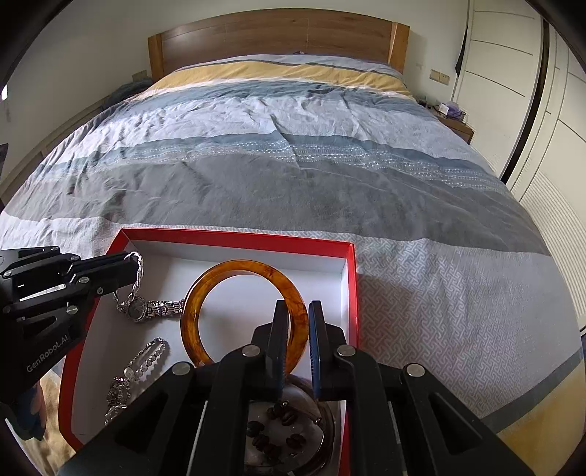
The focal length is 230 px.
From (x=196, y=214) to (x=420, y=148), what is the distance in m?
0.44

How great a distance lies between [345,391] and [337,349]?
17 millimetres

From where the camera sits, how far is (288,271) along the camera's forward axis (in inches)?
6.84

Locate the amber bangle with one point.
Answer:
(205, 289)

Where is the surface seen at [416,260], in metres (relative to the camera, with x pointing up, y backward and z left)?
(-0.010, -0.190, -0.110)

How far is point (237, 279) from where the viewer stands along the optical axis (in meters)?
0.17

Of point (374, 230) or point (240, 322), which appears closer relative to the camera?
point (240, 322)

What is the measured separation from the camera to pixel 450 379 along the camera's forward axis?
0.12 meters

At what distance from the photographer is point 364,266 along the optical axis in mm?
185

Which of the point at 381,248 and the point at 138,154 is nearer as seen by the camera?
the point at 381,248

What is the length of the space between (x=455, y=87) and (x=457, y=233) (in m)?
1.79

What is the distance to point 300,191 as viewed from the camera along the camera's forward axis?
0.834 feet

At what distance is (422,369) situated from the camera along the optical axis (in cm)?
6.1

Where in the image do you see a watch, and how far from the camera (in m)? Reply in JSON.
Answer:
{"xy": [147, 309], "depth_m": 0.150}

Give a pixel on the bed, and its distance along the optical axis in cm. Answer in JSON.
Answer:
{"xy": [293, 165], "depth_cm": 29.4}

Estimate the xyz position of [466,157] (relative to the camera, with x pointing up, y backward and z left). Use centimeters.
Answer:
(21.8, -39.2, -39.7)

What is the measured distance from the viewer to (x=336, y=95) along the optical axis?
2.121 feet

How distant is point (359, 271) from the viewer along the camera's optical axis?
0.18 m

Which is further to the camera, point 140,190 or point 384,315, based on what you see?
point 140,190

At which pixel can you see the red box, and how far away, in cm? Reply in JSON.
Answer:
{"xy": [350, 278], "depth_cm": 14.3}

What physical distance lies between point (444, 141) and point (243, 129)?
48.2 centimetres
